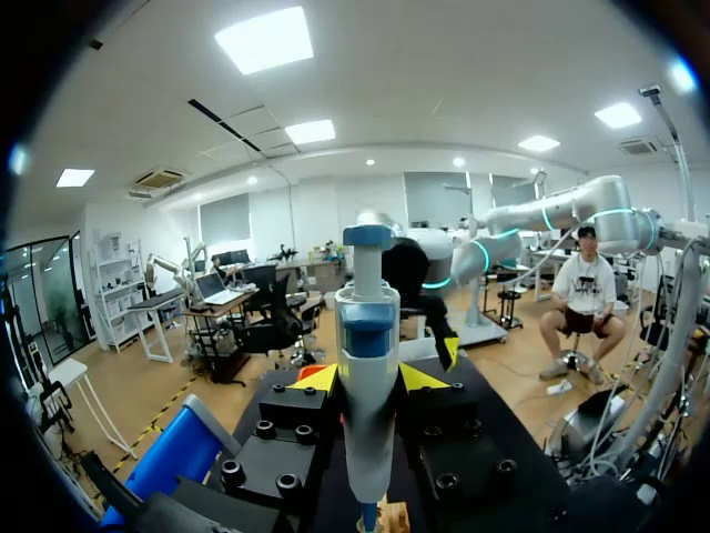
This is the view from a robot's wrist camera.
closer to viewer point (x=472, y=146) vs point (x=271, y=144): point (x=271, y=144)
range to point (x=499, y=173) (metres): 4.9
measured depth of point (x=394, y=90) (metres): 1.8
